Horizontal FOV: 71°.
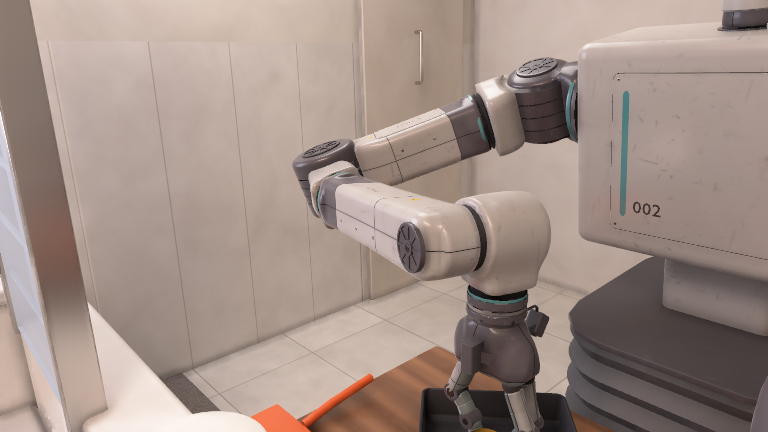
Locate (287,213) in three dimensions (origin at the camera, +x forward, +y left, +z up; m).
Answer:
(2.500, 0.450, 0.012)

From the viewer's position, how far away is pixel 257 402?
2081mm

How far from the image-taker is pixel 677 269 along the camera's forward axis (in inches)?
28.91

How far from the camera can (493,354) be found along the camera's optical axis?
0.514 metres

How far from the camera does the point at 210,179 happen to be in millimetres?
2213

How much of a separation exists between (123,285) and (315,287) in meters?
0.920

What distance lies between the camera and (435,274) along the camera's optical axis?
0.467 meters

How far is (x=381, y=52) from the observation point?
266.2cm

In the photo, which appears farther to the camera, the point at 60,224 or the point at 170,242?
the point at 170,242

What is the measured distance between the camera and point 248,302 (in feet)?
8.029

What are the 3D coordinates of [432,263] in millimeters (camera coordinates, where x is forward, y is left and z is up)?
(464, -42, -41)

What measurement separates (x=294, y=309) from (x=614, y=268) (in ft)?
5.439

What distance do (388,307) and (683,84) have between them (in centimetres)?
236.7

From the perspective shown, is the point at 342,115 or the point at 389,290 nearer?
the point at 342,115

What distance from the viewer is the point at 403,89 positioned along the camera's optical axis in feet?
9.215

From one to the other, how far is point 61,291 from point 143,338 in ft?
4.317

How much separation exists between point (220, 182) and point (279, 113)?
405 mm

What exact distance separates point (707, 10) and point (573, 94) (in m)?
2.031

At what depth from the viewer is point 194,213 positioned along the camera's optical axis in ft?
7.199

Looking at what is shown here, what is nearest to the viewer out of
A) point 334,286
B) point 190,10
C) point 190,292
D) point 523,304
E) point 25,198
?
point 523,304

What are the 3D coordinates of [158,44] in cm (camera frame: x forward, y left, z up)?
(197.9, 83.2, 63.2)

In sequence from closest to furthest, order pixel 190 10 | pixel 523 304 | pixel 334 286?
1. pixel 523 304
2. pixel 190 10
3. pixel 334 286

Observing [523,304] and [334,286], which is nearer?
[523,304]
